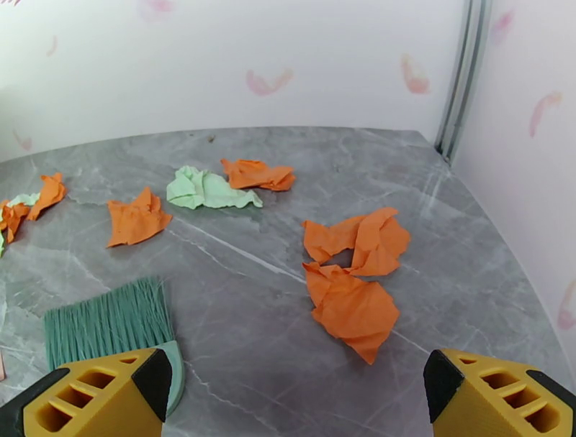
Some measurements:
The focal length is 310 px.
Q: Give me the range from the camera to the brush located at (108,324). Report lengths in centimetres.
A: Approximately 18.9 centimeters.
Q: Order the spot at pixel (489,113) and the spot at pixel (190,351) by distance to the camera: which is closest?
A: The spot at pixel (190,351) is closer to the camera.
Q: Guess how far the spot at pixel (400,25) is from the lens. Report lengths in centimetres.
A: It's 35.0 centimeters away.
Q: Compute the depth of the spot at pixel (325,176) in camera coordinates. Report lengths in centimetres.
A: It's about 34.9 centimeters away.
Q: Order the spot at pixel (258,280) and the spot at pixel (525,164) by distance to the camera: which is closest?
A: The spot at pixel (258,280).
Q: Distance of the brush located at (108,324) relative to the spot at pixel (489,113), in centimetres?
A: Around 52.2 centimeters, point to point.
